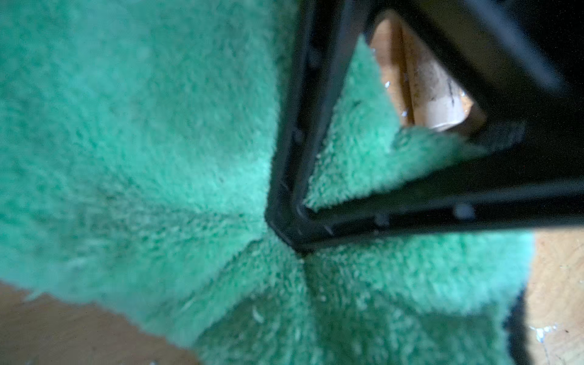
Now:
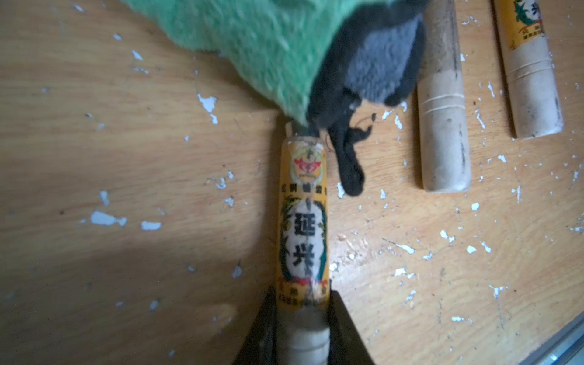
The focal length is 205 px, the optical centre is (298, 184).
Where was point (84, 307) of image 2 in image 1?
out of view
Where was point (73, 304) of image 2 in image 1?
out of view
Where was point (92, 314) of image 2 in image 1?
out of view
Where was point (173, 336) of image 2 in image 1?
out of view
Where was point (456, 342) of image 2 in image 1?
out of view
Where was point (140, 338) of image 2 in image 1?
out of view
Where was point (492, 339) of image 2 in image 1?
out of view
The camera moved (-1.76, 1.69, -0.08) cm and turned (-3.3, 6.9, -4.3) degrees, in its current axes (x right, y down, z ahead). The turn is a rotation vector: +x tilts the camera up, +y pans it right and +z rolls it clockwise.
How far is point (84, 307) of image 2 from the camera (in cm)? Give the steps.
Match in image 1: out of view, so can't triangulate
Estimated depth ≈ 7.5 cm
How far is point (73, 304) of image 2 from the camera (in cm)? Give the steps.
Match in image 1: out of view, so can't triangulate
Estimated depth ≈ 7.4 cm
